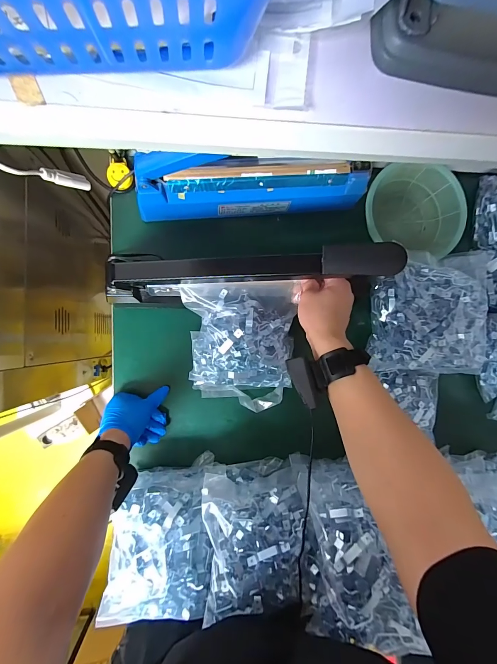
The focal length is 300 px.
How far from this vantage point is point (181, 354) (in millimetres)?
553

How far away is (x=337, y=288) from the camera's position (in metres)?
0.410

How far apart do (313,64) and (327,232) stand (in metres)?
0.477

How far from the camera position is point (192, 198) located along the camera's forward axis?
50.6cm

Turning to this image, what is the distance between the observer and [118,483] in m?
0.437

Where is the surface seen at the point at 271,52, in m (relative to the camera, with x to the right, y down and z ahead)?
(0.010, -0.116, 0.126)

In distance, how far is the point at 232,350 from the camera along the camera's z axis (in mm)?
462

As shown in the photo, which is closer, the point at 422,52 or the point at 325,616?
the point at 422,52

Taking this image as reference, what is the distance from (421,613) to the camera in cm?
25.0

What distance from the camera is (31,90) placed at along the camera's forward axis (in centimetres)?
11.5

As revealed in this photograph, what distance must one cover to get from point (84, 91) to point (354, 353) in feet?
1.128

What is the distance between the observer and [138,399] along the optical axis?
523mm

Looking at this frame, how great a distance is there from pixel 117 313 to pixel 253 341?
0.258 metres

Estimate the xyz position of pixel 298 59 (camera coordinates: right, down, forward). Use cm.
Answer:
(2.1, -11.3, 12.6)

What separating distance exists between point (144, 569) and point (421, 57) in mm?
585

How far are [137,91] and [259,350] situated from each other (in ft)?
1.227

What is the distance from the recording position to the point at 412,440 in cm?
31.7

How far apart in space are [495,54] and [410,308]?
39.8cm

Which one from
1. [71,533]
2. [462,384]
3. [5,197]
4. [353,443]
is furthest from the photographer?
[462,384]

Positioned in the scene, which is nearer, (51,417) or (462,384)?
(462,384)

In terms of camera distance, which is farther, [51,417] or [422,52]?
[51,417]

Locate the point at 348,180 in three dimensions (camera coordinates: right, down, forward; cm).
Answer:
(17.1, -25.8, 52.1)

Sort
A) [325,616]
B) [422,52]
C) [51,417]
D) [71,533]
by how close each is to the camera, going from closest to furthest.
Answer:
[422,52] → [71,533] → [325,616] → [51,417]
